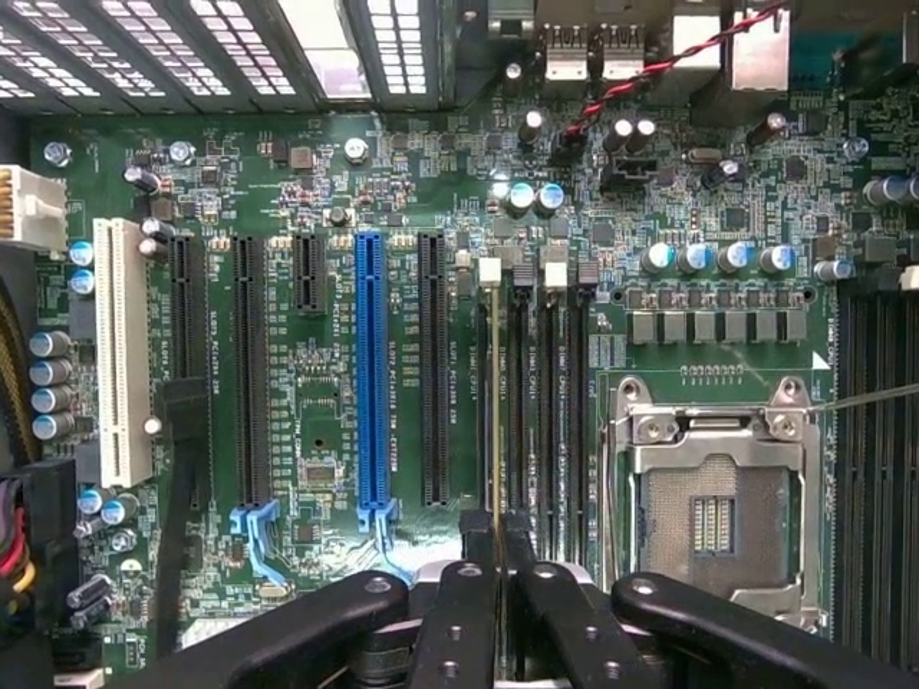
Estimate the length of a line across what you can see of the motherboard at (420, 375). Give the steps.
True size ≈ 26.3 cm
Edges: (72, 395), (835, 353)
Size in the image = √((835 - 72)² + (395 - 353)²) = 764 px
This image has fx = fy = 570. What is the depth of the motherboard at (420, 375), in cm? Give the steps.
Distance from the camera = focal length · true size / size in the image = 570 · 26.3 / 764 = 19.6 cm
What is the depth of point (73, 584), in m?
0.190
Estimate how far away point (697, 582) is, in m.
0.193
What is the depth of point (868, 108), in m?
0.193
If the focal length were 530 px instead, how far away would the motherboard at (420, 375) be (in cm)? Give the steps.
Distance from the camera = focal length · true size / size in the image = 530 · 26.3 / 764 = 18.2 cm
